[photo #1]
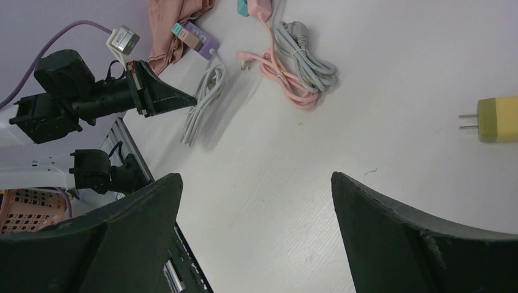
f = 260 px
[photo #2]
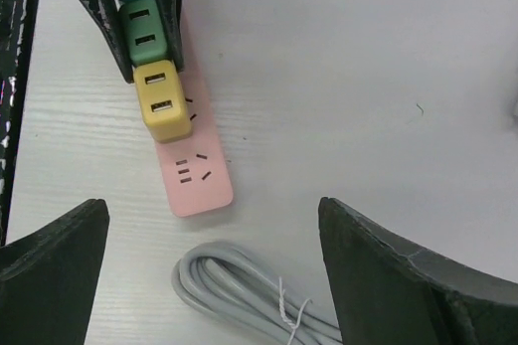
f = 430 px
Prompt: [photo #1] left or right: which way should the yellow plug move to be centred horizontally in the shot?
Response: left

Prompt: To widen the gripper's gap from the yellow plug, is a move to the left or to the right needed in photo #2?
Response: right

